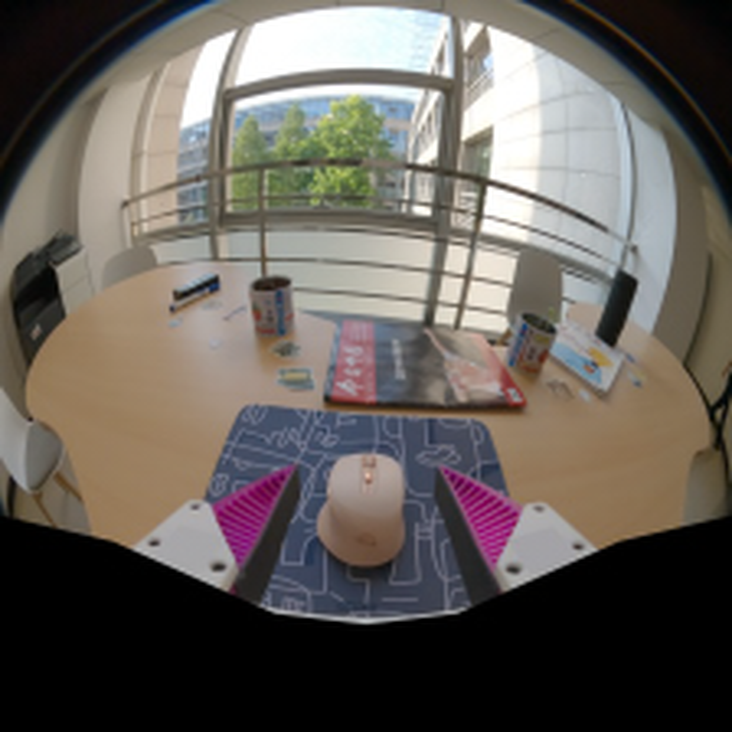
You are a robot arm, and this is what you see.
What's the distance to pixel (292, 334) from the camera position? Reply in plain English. 47.2 cm from the camera.
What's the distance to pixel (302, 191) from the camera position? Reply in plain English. 149.7 cm from the camera.
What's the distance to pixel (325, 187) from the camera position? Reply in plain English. 148.3 cm from the camera.
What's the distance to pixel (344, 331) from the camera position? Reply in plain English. 48.0 cm from the camera.
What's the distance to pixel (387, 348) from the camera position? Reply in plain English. 44.8 cm from the camera.
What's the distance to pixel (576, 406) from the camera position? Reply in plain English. 36.6 cm from the camera.
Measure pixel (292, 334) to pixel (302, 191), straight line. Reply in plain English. Around 147.2 cm, point to point.
